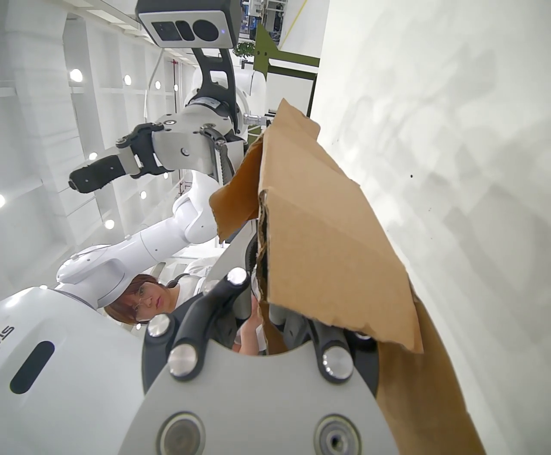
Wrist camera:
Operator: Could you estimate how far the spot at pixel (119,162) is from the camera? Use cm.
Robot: The spot at pixel (119,162) is at a depth of 16.5 cm.
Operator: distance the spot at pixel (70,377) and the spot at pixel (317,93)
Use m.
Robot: Measured point to point, the spot at pixel (70,377) and the spot at pixel (317,93) are 0.705 m apart.
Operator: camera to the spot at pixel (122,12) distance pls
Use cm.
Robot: The spot at pixel (122,12) is at a depth of 339.4 cm.
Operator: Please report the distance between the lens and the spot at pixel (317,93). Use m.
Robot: In camera coordinates, the spot at pixel (317,93) has a depth of 0.499 m.
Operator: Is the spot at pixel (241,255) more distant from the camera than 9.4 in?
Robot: no
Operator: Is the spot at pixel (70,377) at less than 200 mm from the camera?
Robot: no
